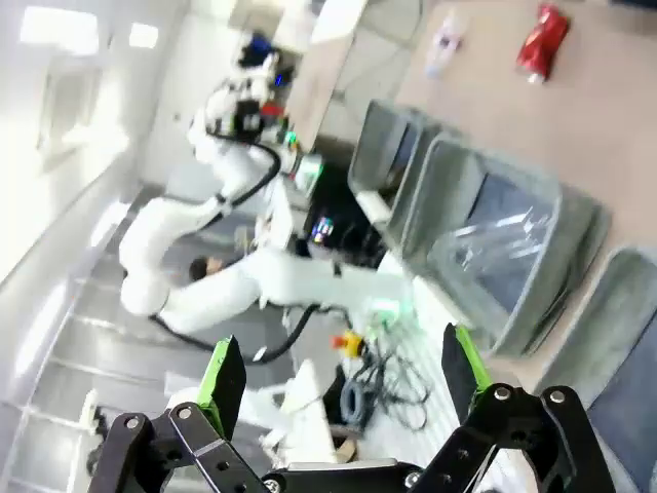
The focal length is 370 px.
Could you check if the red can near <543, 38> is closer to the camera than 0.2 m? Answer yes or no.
No

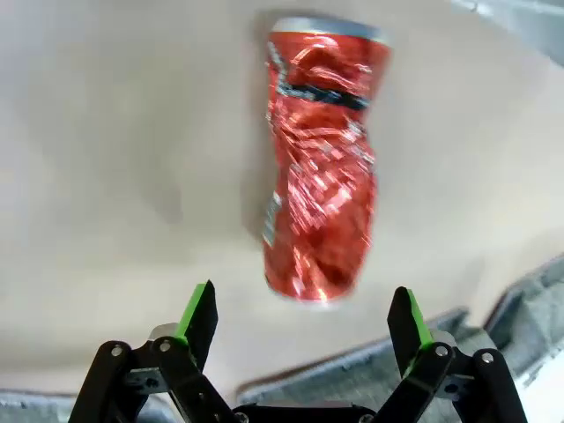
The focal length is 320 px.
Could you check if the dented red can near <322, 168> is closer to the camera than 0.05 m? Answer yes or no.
No

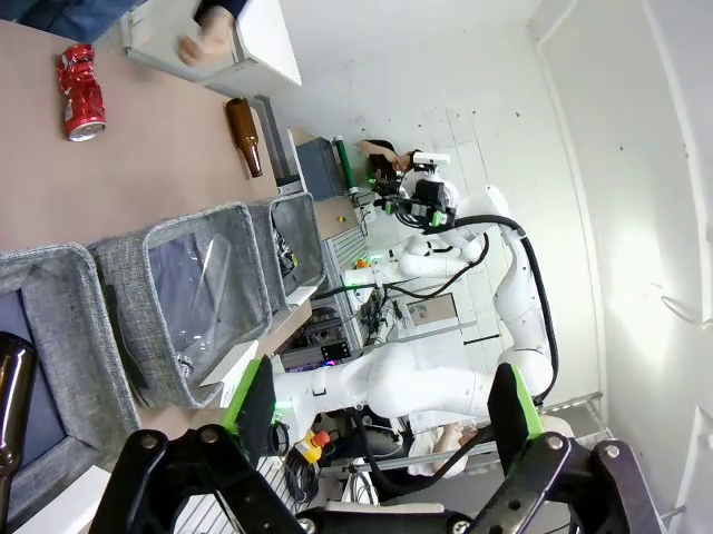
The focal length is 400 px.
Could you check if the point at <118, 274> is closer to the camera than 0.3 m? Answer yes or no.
No

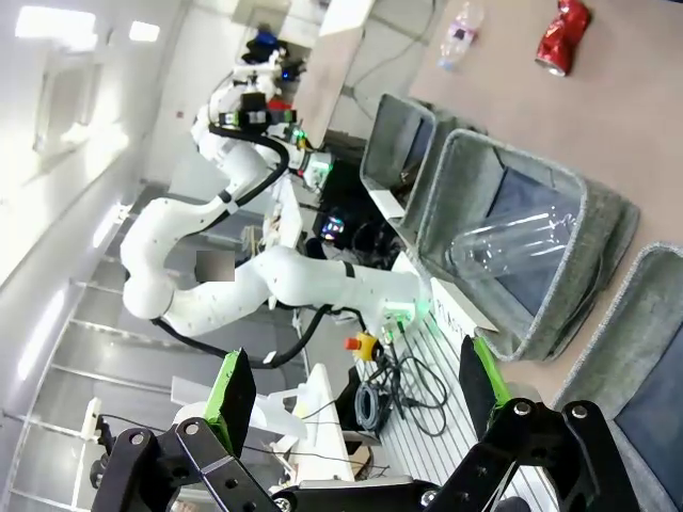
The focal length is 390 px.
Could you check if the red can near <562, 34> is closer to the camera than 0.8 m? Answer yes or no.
Yes

